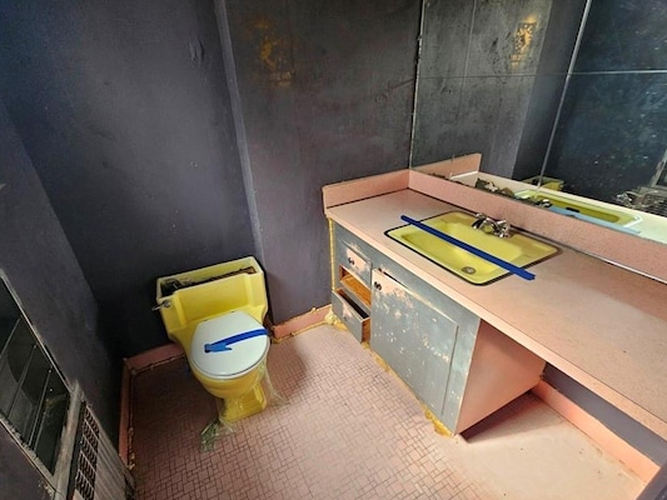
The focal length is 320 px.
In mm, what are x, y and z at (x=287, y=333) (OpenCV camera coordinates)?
(-302, 524, 2024)

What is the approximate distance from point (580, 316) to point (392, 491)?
0.94 metres

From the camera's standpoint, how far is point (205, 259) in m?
1.74

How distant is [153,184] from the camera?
145cm

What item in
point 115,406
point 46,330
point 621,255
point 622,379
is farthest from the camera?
point 115,406

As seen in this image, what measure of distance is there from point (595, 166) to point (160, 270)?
6.27 ft

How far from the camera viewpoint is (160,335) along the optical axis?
1.79 m

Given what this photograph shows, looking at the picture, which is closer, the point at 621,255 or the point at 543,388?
the point at 621,255

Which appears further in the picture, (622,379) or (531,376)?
(531,376)

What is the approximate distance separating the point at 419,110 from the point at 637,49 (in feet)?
2.89

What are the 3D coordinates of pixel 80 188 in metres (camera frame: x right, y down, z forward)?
(-1.09, -0.27, 1.31)

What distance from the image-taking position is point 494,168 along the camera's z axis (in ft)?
5.04

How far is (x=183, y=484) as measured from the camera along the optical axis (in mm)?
1279

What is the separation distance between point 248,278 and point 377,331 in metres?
0.73

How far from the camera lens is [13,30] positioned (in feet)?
3.34

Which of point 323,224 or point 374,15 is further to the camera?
point 323,224

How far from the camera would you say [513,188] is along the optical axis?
1.45 metres

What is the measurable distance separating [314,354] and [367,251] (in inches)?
29.7

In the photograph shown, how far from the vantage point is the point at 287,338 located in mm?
2024

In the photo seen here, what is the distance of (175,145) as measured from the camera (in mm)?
1435

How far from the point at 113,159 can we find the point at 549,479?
2225mm

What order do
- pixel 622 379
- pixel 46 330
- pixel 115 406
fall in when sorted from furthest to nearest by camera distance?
pixel 115 406 > pixel 46 330 > pixel 622 379

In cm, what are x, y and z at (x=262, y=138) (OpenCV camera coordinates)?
(-33, -51, 146)
